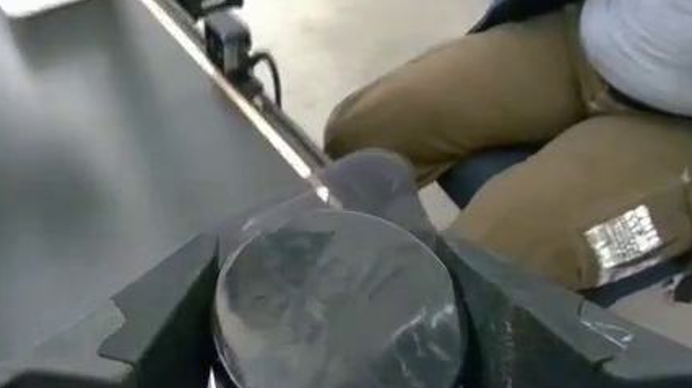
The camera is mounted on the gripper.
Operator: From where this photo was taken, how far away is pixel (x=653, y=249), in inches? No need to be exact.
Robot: 25 inches.
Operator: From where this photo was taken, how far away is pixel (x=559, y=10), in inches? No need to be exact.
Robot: 33 inches.
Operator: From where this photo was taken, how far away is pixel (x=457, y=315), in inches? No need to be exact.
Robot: 4 inches.
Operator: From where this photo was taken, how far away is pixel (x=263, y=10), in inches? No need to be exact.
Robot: 83 inches.
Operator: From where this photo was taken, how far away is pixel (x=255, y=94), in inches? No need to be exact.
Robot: 18 inches.
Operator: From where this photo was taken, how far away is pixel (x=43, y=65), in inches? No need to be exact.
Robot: 19 inches.
